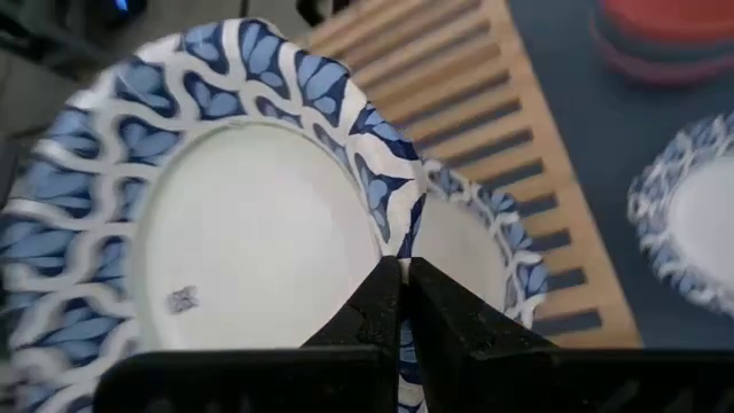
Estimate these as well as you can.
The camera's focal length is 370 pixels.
Query: Could you work out the distance between the spot at pixel (53, 71) and the patterned bowl seen at (218, 218)?
(A) 288 centimeters (B) 413 centimeters
Result: B
Query: Could you work out the distance between the spot at pixel (690, 248) and the spot at pixel (94, 25)?
(A) 125 centimeters (B) 216 centimeters (C) 373 centimeters (D) 73 centimeters
Result: C
Query: Could you work out the distance between the spot at pixel (561, 122) and the spot at pixel (498, 33)?
(A) 12 centimeters (B) 17 centimeters (C) 8 centimeters (D) 5 centimeters
Result: B
Query: Could you work out the distance between the spot at pixel (4, 234) and the spot at pixel (450, 69)?
(A) 33 centimeters (B) 17 centimeters (C) 61 centimeters (D) 9 centimeters
Result: A
Query: Figure out whether the patterned bowl seen at (218, 218) or the spot at pixel (561, 122) is nearer the camera.
(A) the patterned bowl seen at (218, 218) (B) the spot at pixel (561, 122)
Result: A
Query: Tell me if the spot at pixel (498, 33) is beyond 20 centimeters from the camera.
(A) No (B) Yes
Result: B
Query: Is the spot at pixel (450, 69) more in the foreground than the spot at pixel (94, 25)?
(A) Yes (B) No
Result: A
